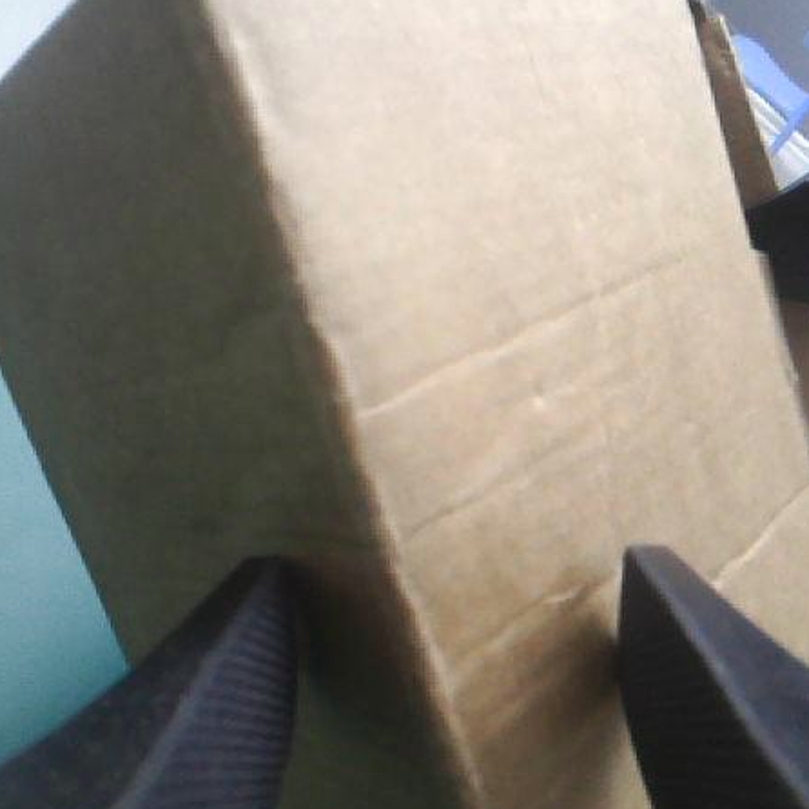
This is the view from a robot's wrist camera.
Query: From the fingertips, how would one move along the gripper's axes to arrive at the box at [372, 287]? No need to be exact.
Result: 0 inches left / 2 inches up / 0 inches forward.
